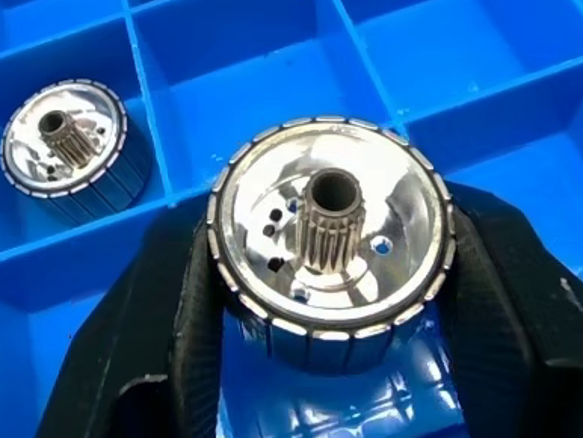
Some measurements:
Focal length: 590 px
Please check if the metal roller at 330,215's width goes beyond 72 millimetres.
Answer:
No
